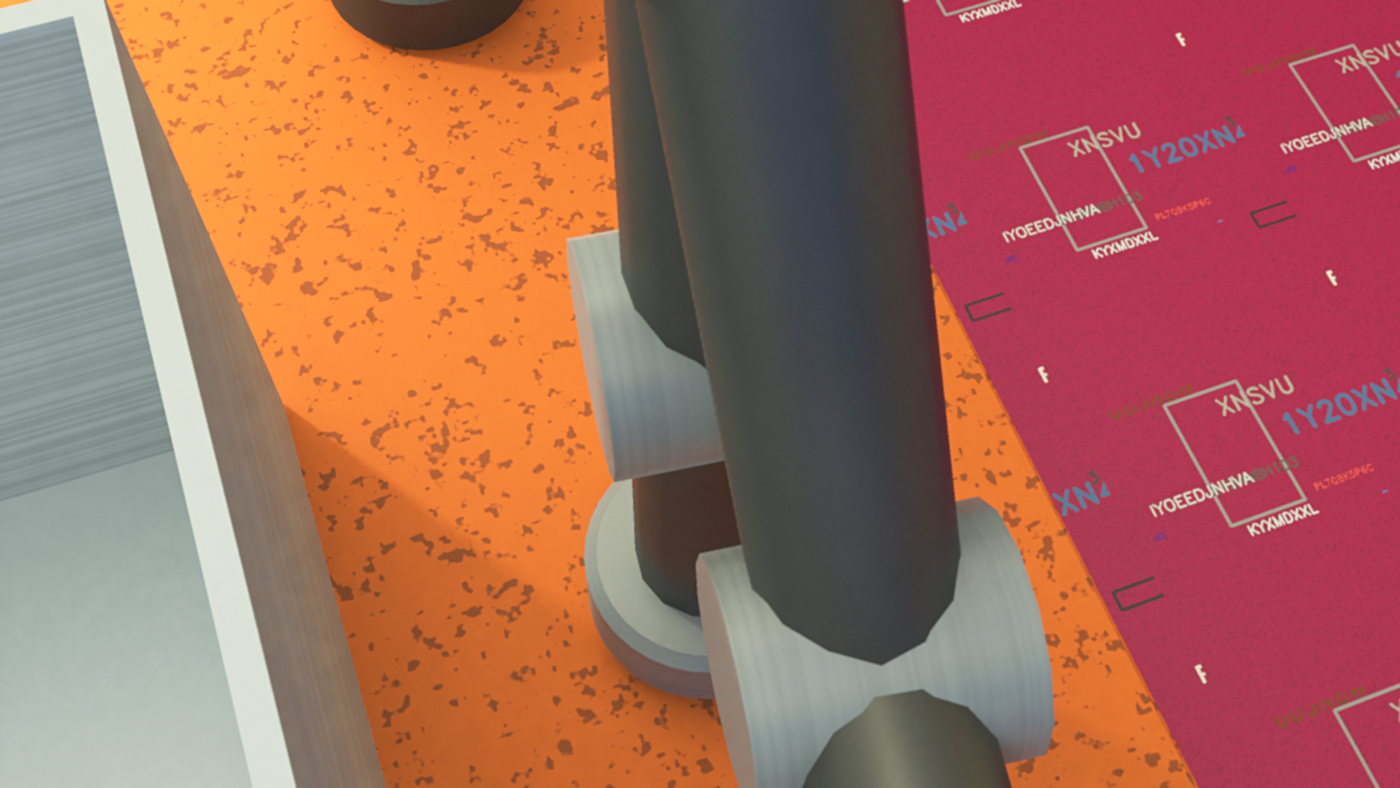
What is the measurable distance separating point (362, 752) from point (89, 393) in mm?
151

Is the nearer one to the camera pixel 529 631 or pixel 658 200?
pixel 658 200

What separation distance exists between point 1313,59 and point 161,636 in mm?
1213

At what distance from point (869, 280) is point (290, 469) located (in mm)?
291

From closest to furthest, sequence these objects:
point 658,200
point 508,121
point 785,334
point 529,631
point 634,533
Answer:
point 785,334
point 658,200
point 634,533
point 529,631
point 508,121

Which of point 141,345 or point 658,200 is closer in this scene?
point 658,200

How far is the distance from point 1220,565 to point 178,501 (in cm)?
88.0

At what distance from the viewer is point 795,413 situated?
321 mm

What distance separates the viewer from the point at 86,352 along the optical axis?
52.3 centimetres

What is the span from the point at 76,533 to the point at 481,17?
9.78 inches

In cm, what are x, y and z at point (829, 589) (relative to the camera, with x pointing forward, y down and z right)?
(34.5, 4.0, 2.6)

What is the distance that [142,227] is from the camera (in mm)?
377

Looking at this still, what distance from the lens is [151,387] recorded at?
55.2cm

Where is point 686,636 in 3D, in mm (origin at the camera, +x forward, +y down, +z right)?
(529, 75, -4)

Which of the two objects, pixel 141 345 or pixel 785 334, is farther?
pixel 141 345

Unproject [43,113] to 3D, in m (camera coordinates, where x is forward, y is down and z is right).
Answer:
(0.429, -0.071, -0.165)

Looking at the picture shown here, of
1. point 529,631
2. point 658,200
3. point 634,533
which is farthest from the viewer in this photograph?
point 529,631

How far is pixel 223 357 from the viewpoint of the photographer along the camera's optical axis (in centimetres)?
43.5

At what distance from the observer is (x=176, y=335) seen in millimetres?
364

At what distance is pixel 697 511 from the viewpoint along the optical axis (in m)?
0.460

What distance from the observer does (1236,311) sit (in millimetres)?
1354

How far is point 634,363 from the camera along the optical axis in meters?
0.388

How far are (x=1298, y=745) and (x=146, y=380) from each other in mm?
913
